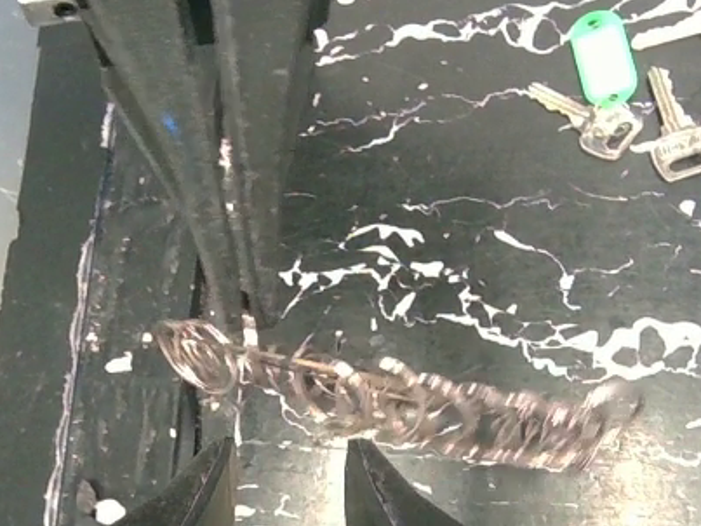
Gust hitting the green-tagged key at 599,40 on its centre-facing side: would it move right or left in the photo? right
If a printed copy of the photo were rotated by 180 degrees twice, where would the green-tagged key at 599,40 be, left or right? right
